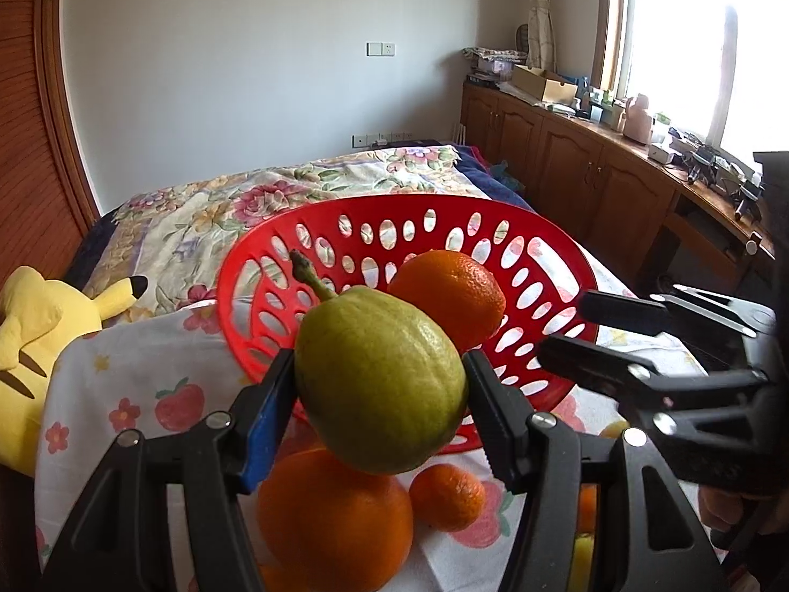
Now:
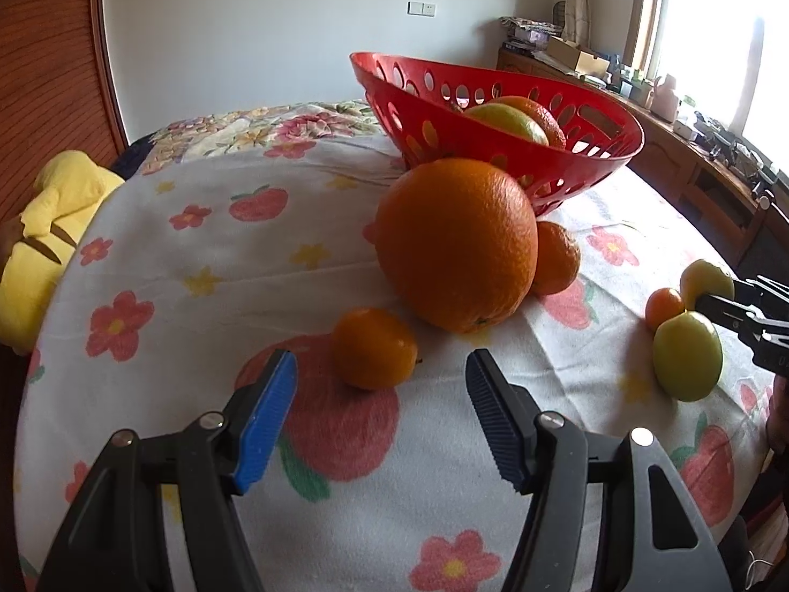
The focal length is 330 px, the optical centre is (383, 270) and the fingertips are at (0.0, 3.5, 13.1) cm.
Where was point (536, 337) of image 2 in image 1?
[430, 566]
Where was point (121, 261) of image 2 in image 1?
[79, 457]
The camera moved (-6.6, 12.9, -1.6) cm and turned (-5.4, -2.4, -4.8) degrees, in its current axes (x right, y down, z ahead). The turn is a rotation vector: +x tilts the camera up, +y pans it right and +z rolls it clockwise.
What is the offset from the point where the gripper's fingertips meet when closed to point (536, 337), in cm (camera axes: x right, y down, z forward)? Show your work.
Same point in image 1: (430, 566)
Lens distortion: too large to triangulate
Depth ~ 16.9 cm
Right of the camera ~ 8.6 cm
Down from the camera ~ 3.8 cm
From the fingertips = (right, down, depth) - fingertips = (8.6, 3.8, 16.9) - (0.0, 3.5, 13.1) = (8.6, 0.3, 3.8) cm
Between the fingers? no
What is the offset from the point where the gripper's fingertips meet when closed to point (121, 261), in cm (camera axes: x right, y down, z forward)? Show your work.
Same point in image 1: (79, 457)
Lens distortion: too large to triangulate
Depth ~ 18.8 cm
Right of the camera ~ -19.5 cm
Down from the camera ~ -0.6 cm
From the fingertips = (right, down, depth) - fingertips = (-19.5, -0.6, 18.8) - (0.0, 3.5, 13.1) = (-19.5, -4.1, 5.7) cm
Between the fingers? no
